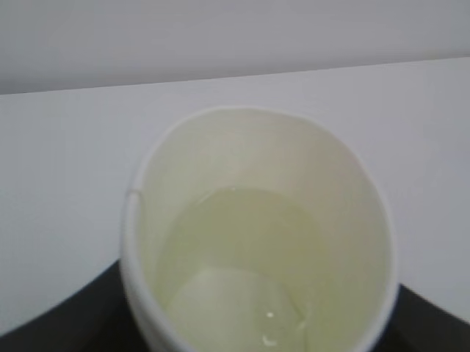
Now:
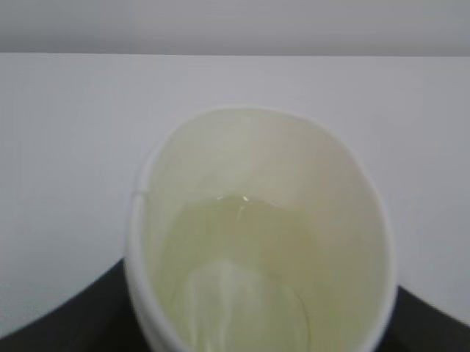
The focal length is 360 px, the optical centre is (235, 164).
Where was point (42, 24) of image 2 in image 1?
out of view
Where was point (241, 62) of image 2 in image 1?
[114, 92]
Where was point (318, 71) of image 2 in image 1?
[183, 95]
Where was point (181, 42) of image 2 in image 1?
[53, 78]
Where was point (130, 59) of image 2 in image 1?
[1, 99]
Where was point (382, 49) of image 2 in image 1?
[240, 69]
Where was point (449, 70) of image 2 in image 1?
[293, 83]
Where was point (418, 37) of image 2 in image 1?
[267, 58]
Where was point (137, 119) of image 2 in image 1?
[6, 159]
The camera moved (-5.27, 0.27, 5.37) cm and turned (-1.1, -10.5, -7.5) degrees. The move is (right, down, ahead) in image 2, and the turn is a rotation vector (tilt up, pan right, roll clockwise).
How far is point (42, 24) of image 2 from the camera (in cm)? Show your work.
In image 1: out of view, so can't triangulate
Estimated depth ≈ 33.9 cm
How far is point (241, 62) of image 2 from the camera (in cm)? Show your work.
In image 1: (114, 92)
Lens distortion: small
Without the rotation = (114, 92) rotated by (1.1, 10.5, 7.5) degrees = (194, 77)
Shift in x = 194 - 241 = -47 px
Pixels from centre = 194 - 235 = -41 px
Depth = (focal length * move right - pixels from centre * move ahead) / shift = (360 * (-5.27) - (-41) * 5.37) / (-47) = (-1897.2 - (-220.17)) / (-47) = -1677.03 / (-47) = 35.7 cm
